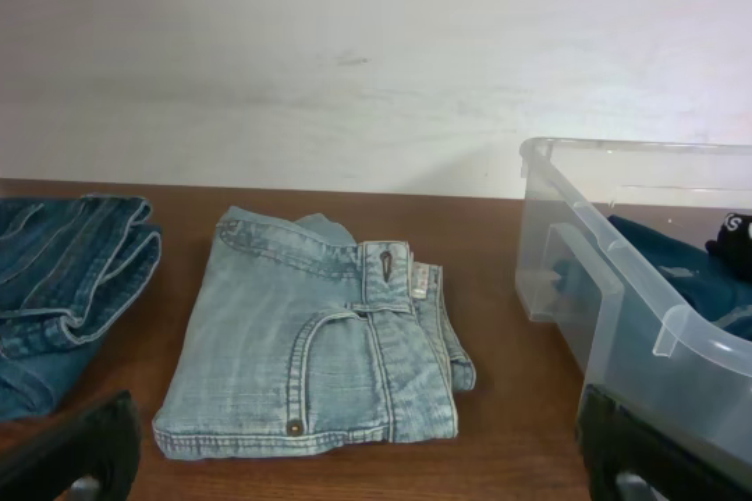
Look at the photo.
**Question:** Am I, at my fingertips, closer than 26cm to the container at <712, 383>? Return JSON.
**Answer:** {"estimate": true}

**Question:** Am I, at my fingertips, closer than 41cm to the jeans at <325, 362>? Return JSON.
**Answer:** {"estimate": true}

